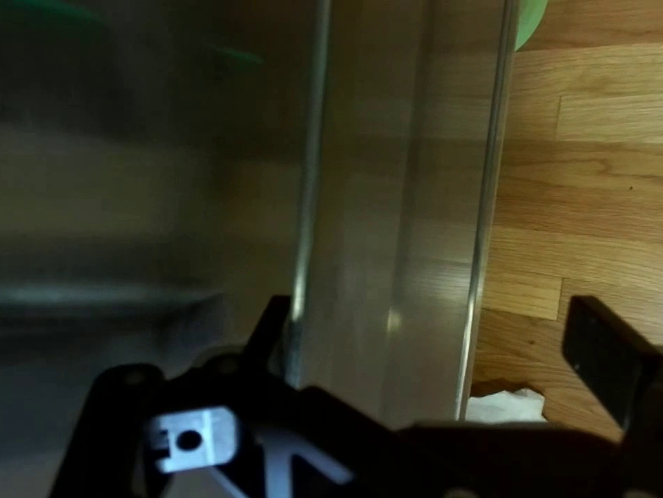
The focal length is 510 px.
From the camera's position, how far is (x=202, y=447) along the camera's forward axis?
114 millimetres

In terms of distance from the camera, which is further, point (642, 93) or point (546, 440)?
point (642, 93)

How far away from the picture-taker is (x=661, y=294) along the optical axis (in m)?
0.652

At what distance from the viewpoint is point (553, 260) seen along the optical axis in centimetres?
71.0

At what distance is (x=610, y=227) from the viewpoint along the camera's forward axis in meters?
0.676

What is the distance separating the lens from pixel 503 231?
2.418 ft

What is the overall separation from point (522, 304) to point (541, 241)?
95 millimetres

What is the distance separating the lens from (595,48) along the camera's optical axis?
26.63 inches

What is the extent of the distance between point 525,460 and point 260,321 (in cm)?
7.2

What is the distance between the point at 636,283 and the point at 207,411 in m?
0.698

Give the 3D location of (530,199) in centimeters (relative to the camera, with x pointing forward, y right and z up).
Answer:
(72.1, 28.2, 7.0)

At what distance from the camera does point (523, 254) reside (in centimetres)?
73.0

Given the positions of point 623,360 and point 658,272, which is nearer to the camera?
point 623,360

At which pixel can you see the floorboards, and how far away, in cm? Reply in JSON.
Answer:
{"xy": [626, 173], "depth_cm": 66.5}

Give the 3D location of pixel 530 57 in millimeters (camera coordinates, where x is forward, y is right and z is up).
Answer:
(715, 279, 269)

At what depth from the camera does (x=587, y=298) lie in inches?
5.99

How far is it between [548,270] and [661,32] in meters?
0.329

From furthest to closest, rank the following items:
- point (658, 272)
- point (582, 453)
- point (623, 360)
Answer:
point (658, 272) > point (623, 360) > point (582, 453)
